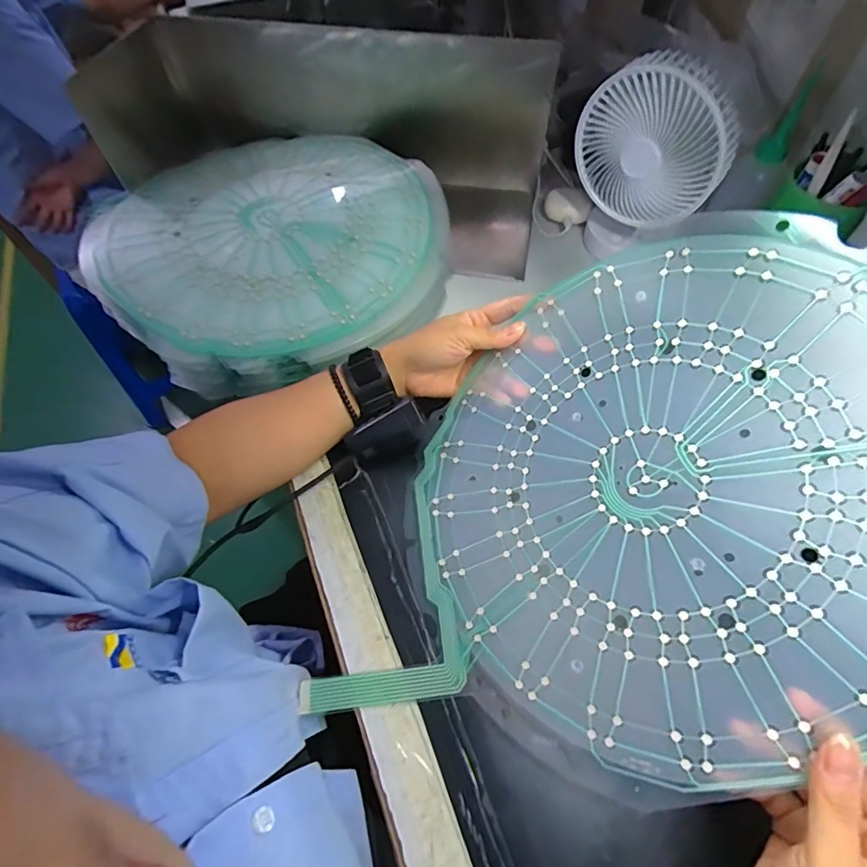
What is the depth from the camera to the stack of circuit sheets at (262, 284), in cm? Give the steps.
Edge pixels: (117, 322), (439, 184)
Actual size across the view ≈ 39.5 cm
Size in the image = √((439 - 117)² + (322 - 184)²) = 350 px
Focal length ≈ 470 px
Depth = focal length · actual size / size in the image = 470 · 39.5 / 350 = 53.0 cm
